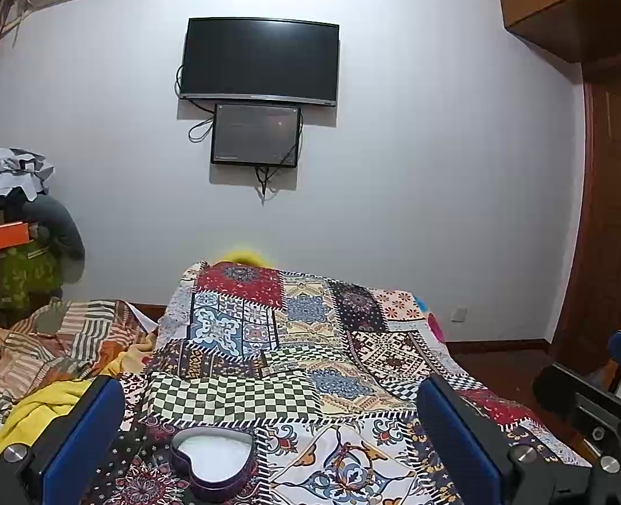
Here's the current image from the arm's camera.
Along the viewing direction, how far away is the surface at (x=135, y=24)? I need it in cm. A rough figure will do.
~138 cm
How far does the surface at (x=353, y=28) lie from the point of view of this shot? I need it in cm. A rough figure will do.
~153 cm
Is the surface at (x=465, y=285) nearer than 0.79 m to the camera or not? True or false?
false
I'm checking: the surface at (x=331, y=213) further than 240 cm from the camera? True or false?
false
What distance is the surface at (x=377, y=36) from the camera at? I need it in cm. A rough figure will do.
~155 cm
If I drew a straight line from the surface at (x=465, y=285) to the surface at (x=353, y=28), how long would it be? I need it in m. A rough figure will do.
~1.53 m
